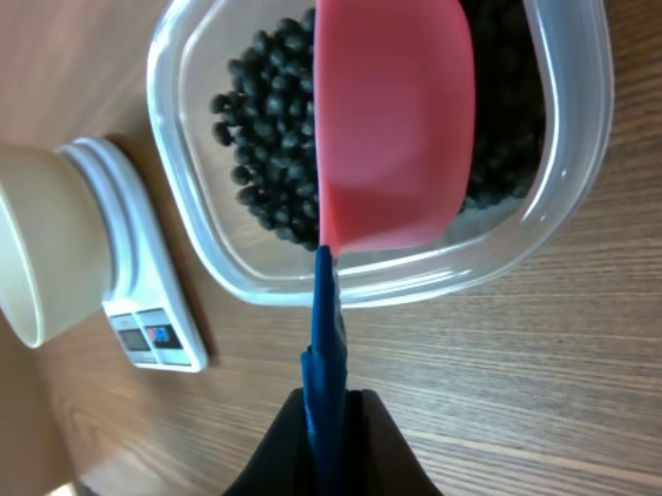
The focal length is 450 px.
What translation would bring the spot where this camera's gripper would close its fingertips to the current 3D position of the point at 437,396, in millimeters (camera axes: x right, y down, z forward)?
(53, 40, 129)

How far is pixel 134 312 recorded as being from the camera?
411 mm

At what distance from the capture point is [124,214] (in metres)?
0.35

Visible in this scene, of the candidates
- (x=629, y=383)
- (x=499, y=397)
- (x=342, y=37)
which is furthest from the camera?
(x=499, y=397)

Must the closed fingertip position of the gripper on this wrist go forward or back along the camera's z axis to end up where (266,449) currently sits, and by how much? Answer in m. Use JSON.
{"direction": "back", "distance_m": 0.028}

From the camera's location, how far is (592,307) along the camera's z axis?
16.1 centimetres

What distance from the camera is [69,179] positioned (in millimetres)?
334

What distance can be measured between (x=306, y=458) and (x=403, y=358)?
6.58 inches

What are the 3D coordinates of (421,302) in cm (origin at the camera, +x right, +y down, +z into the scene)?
(4.3, 2.6, 21.4)

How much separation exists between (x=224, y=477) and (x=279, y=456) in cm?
43.3

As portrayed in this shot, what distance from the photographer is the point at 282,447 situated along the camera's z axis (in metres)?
0.07

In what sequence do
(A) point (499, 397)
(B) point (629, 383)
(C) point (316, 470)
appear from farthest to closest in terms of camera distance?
(A) point (499, 397), (B) point (629, 383), (C) point (316, 470)

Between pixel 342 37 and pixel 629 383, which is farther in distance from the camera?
pixel 629 383

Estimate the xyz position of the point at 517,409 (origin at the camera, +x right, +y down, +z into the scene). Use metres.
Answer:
(0.082, 0.071, 0.194)

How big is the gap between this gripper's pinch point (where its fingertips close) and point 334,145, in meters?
0.06

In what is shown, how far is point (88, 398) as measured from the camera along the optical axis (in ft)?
2.39

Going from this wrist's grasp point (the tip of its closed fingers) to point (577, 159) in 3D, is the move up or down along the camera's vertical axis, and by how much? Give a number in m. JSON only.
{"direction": "up", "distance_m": 0.052}

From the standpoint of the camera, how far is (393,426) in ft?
0.25

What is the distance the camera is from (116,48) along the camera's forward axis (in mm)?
345

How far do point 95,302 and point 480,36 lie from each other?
1.134ft

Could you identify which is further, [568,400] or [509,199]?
[568,400]

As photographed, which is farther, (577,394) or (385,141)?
(577,394)

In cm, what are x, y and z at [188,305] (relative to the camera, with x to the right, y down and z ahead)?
(-12.1, 4.9, 38.2)

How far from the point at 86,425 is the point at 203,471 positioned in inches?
17.94

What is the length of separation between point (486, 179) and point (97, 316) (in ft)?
1.84

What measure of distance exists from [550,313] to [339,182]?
11.1cm

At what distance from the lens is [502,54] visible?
12.3 cm
